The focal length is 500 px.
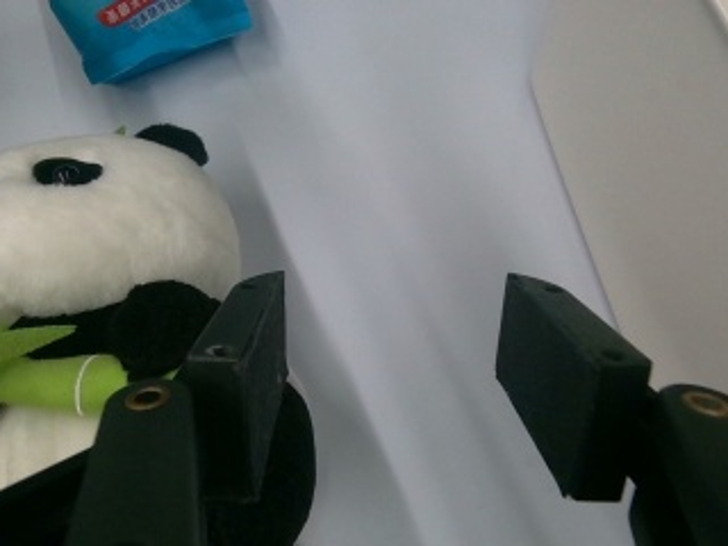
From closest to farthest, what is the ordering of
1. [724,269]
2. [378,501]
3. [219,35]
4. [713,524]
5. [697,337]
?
[713,524] < [724,269] < [697,337] < [378,501] < [219,35]

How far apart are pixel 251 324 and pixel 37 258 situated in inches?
5.15

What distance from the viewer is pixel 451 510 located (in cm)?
23.3

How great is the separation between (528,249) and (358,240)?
0.095 metres

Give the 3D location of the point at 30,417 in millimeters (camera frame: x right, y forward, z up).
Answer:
(-109, 156, -47)

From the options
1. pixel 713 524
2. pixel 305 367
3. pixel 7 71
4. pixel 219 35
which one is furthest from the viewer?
pixel 7 71

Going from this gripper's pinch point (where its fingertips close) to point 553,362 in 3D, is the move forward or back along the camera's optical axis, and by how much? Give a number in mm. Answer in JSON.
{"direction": "back", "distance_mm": 30}

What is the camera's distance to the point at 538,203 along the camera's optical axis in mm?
287

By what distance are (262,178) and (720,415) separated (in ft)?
0.897

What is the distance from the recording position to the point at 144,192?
19.6cm

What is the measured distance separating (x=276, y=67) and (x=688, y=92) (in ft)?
0.823

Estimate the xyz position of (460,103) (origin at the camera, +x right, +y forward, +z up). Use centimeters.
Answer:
(6.1, 31.5, 10.7)

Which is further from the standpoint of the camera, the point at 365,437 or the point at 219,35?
the point at 219,35

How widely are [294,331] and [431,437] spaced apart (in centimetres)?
9.0

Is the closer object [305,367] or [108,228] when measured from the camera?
[108,228]

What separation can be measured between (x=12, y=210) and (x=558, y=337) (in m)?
0.185

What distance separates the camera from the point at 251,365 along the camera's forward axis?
0.244 feet

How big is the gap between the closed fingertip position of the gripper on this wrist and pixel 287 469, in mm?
92

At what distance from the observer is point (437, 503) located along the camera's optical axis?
0.771ft

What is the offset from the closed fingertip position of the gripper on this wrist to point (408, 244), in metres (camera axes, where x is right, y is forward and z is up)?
(0.020, 0.170, 0.023)

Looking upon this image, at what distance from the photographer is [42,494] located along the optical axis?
5.9cm

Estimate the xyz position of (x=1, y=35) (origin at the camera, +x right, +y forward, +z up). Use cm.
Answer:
(-27.6, 36.2, 18.1)

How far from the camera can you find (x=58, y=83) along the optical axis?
34.3cm

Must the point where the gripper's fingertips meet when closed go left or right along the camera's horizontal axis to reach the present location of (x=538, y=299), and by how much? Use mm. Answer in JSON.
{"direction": "right", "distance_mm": 27}

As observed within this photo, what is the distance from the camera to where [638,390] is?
0.231 ft

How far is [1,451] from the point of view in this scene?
0.503ft

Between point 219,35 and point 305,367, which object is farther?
point 219,35
